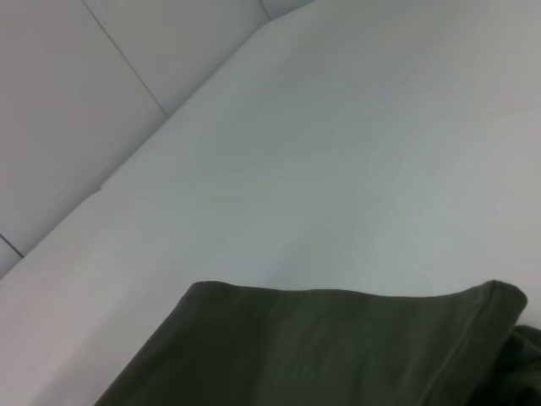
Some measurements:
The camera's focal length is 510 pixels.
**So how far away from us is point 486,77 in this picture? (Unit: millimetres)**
466 millimetres

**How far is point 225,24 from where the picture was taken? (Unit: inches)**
45.4 inches

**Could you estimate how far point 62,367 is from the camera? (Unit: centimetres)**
47.5 centimetres

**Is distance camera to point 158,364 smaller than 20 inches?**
Yes

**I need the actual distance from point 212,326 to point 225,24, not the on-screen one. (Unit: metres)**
0.922 metres

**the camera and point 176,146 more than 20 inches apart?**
Yes

